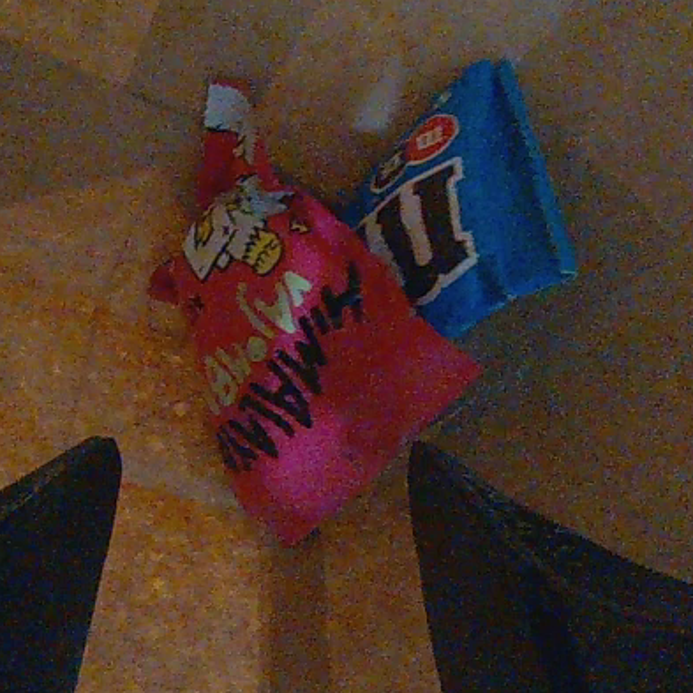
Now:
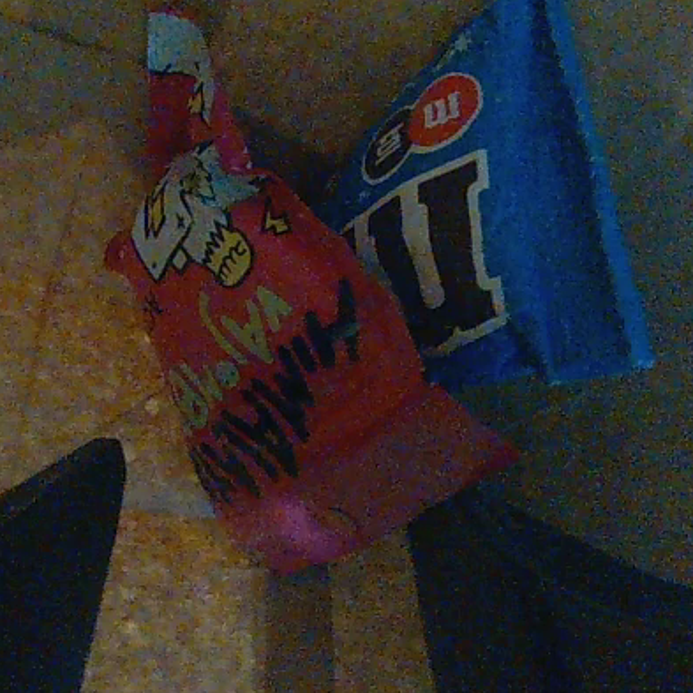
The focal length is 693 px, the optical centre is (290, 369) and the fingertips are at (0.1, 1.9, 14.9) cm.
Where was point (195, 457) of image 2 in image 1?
[222, 435]
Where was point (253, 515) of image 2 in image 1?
[266, 477]
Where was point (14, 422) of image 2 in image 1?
[68, 409]
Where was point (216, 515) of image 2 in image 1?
[231, 495]
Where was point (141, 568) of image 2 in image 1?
[168, 538]
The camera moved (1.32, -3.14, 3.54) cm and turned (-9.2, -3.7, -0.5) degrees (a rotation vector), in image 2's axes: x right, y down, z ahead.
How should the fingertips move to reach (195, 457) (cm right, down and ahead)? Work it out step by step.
Same point in image 1: (222, 435)
Lens distortion: small
Corrected for the turn = (222, 435) rotated by (9.2, 3.7, 0.5) degrees = (267, 323)
Parallax in y = 323 − 457 = -134 px
Pixels from centre = 323 − 369 = -46 px
Depth = (focal length × move down − pixels from centre × move ahead) ÷ parallax = (693 × (-3.14) − (-46) × 3.54) ÷ (-134) = (-2176.02 − (-162.84)) ÷ (-134) = -2013.18 ÷ (-134) = 15.0 cm
Right of the camera = (x − centre x) × depth ÷ focal length = (195 − 290) × 15.0 ÷ 693 = -2.1 cm
Down from the camera = (y − centre y) × depth ÷ focal length = (457 − 369) × 15.0 ÷ 693 = 1.9 cm
Offset = (right, down, depth) − fingertips = (-2.1, 1.9, 15.0) − (0.1, 1.9, 14.9) = (-2.2, 0.0, 0.1) cm
Between the fingers? maybe
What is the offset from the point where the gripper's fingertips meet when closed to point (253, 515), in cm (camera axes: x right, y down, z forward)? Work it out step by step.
Same point in image 1: (266, 477)
Lens distortion: small
Corrected for the turn = (266, 477) rotated by (9.2, 3.7, 0.5) degrees = (310, 365)
Parallax in y = 365 − 515 = -150 px
Pixels from centre = 365 − 369 = -4 px
Depth = (focal length × move down − pixels from centre × move ahead) ÷ parallax = (693 × (-3.14) − (-4) × 3.54) ÷ (-150) = (-2176.02 − (-14.16)) ÷ (-150) = -2161.86 ÷ (-150) = 14.4 cm
Right of the camera = (x − centre x) × depth ÷ focal length = (253 − 290) × 14.4 ÷ 693 = -0.8 cm
Down from the camera = (y − centre y) × depth ÷ focal length = (515 − 369) × 14.4 ÷ 693 = 3.0 cm
Offset = (right, down, depth) − fingertips = (-0.8, 3.0, 14.4) − (0.1, 1.9, 14.9) = (-0.9, 1.1, -0.5) cm
Between the fingers? yes
